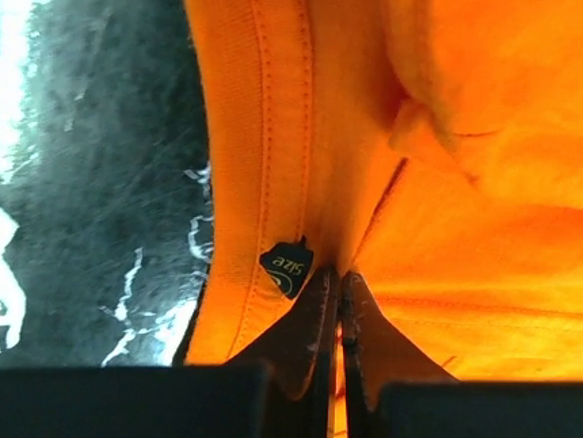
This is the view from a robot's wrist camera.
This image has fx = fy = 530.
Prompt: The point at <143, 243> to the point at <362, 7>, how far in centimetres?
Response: My estimate is 7.7 centimetres.

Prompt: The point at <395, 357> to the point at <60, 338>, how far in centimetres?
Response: My estimate is 10.4 centimetres.

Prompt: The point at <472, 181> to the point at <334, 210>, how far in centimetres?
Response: My estimate is 3.5 centimetres.

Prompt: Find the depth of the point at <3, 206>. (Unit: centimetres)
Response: That's 12.4 centimetres.

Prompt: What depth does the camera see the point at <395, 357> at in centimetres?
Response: That's 8.3 centimetres.

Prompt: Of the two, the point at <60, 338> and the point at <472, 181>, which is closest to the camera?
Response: The point at <472, 181>, I think.

